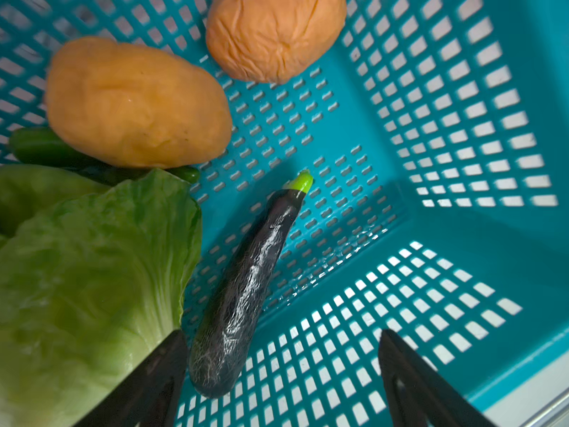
Input: Please tell me the depth of the dark purple eggplant located at <246, 288> as seen from the camera. Report lengths in m. Roughly is fine.
Output: 0.17
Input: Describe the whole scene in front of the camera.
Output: A teal plastic basket with a grid of holes holds several vegetable-like items. A dark, glossy eggplant lies near the middle, with a leafy green head on the left and two orange-tan rounded items towards the top. Two dark gripper fingers show at the bottom edge.
Input: Say the depth of the green-white cabbage located at <61, 277>. Report lengths in m. Roughly is fine.
Output: 0.10
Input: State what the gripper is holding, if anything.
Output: Nothing; it's open and empty.
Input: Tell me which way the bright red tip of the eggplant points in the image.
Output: The tip is green, not red; it points up and to the right.
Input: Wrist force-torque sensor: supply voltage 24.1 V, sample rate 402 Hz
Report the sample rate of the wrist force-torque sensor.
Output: 402 Hz
